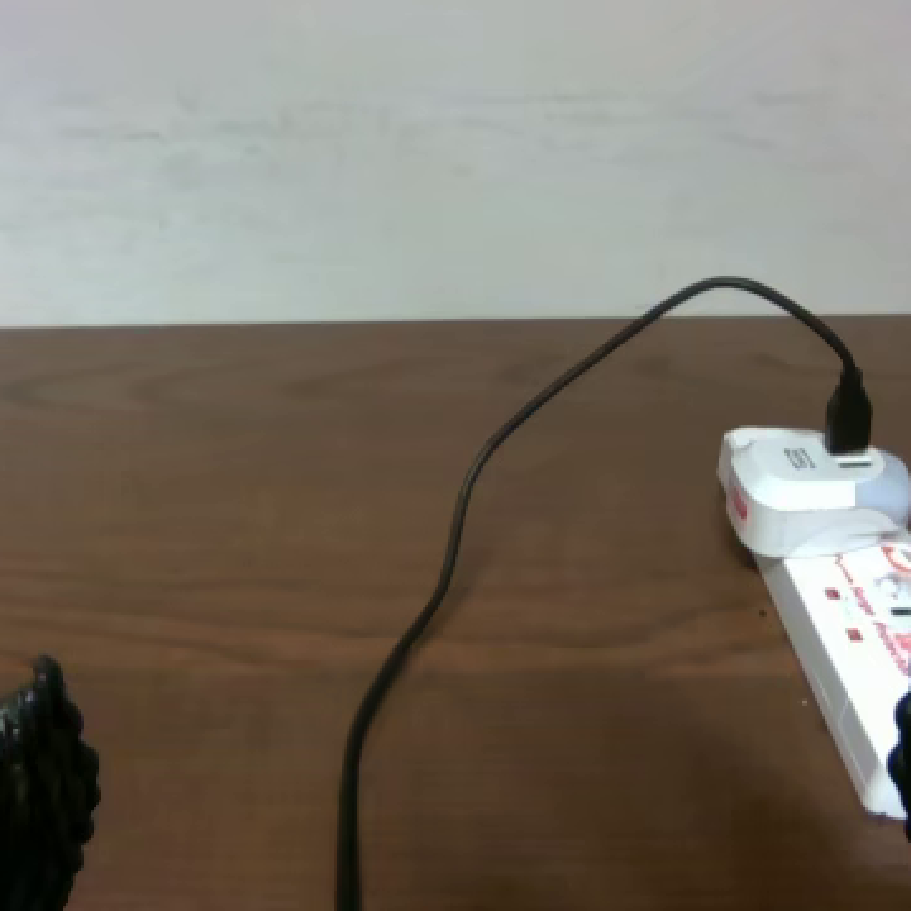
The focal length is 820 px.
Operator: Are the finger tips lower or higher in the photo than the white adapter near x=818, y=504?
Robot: In the photo, the finger tips appear lower than the white adapter near x=818, y=504.
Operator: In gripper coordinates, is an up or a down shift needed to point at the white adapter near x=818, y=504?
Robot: It's down in the gripper's frame.
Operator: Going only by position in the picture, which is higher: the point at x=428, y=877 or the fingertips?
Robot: The fingertips are higher in the picture.
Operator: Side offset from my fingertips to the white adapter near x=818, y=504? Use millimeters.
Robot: Close to 133mm right.
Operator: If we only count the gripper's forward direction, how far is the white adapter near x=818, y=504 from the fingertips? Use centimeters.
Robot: 21cm from the fingertips.
